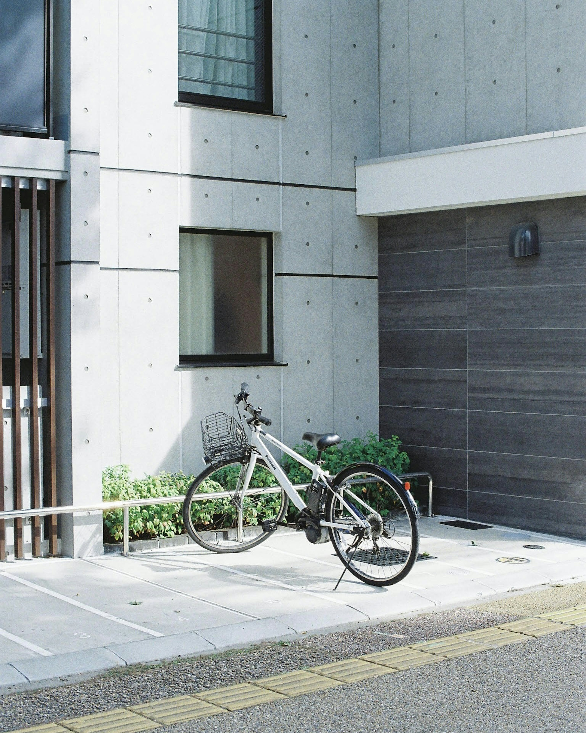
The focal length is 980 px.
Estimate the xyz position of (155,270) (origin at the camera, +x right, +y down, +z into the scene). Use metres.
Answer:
(-1.30, -0.92, 9.33)

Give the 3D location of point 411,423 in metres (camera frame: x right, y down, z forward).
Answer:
(1.26, 0.60, 10.42)

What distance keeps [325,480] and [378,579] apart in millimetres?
837

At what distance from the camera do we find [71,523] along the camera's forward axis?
7891 millimetres

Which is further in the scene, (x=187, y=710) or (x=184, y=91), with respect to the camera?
(x=184, y=91)

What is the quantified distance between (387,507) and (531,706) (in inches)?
111

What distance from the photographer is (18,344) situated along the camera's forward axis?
25.3ft

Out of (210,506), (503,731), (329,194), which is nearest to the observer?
(503,731)

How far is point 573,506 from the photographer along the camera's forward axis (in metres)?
8.98

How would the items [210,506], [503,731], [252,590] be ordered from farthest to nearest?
[210,506]
[252,590]
[503,731]

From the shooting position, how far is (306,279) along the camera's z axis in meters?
10.3

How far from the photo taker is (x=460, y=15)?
995 centimetres

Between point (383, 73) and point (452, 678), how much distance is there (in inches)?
291

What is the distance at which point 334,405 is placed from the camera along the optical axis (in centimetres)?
1049

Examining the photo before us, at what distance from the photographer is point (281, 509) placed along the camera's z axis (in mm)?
7965

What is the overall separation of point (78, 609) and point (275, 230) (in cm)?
488

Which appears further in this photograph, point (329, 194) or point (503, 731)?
point (329, 194)

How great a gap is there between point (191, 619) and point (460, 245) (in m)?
5.16

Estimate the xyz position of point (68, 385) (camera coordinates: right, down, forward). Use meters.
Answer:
(-1.81, 0.16, 7.91)

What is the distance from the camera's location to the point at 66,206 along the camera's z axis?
788 centimetres

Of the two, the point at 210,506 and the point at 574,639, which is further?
the point at 210,506

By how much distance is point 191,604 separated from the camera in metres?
6.59

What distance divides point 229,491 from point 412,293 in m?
3.38
